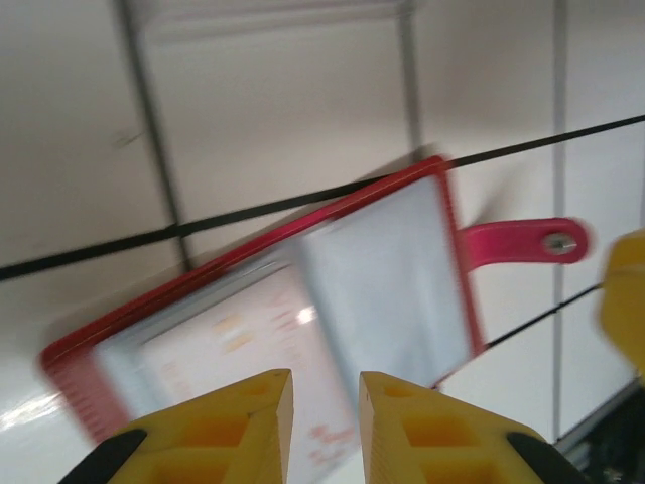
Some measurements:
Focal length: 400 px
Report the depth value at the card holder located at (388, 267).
6.3 inches
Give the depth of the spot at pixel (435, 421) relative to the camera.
2.7 inches
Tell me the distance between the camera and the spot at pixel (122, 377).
4.6 inches
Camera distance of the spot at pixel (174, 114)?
4.7 inches
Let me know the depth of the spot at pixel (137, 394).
4.8 inches
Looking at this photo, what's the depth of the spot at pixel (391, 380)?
3.3 inches
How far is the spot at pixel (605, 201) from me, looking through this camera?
9.7 inches
